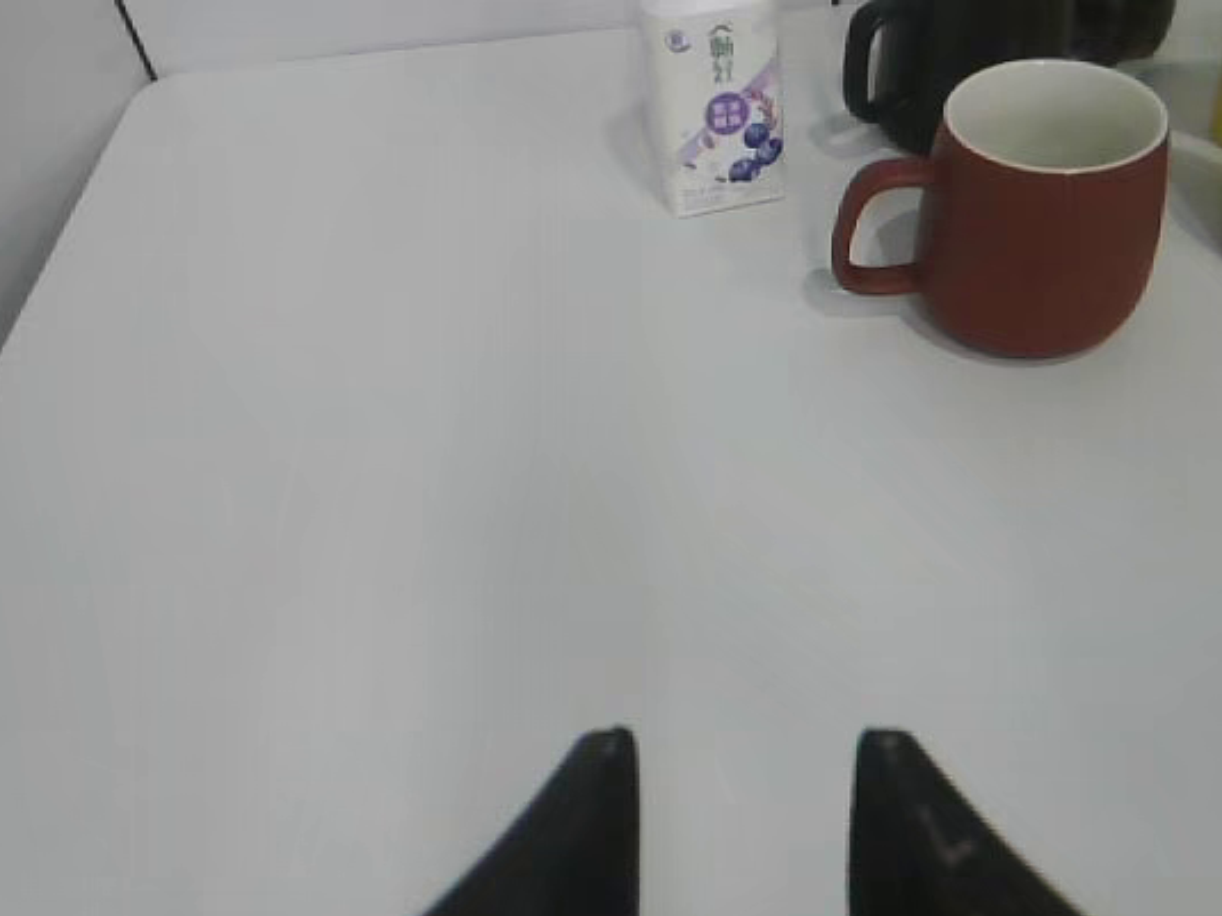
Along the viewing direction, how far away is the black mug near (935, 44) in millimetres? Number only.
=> 499
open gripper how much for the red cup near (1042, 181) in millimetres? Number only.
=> 106
